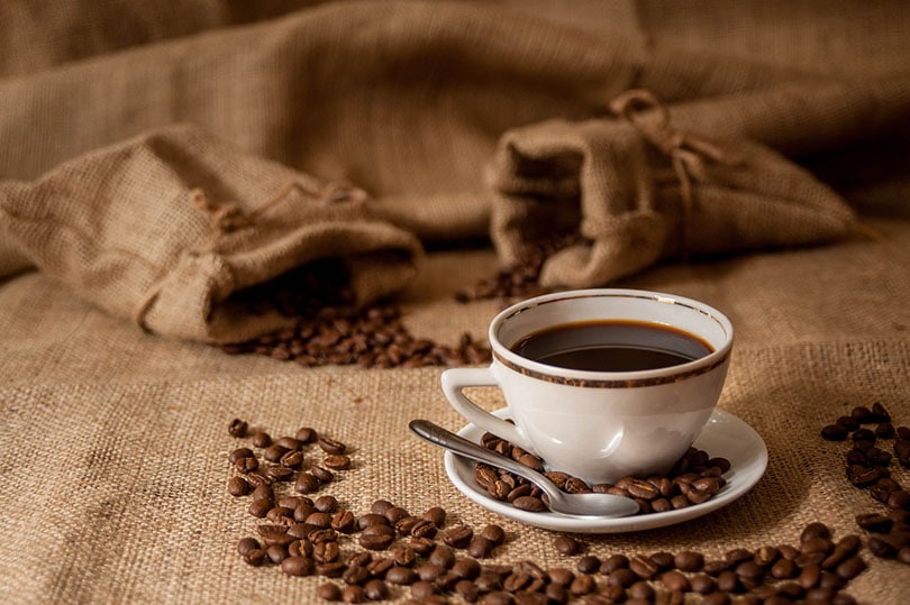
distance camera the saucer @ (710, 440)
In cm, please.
68.0 cm.

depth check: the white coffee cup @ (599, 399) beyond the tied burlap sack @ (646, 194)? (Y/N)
N.

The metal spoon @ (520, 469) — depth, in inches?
25.3 in.

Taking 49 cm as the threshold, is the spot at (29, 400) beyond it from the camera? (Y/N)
Y.

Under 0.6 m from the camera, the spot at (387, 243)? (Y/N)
N.

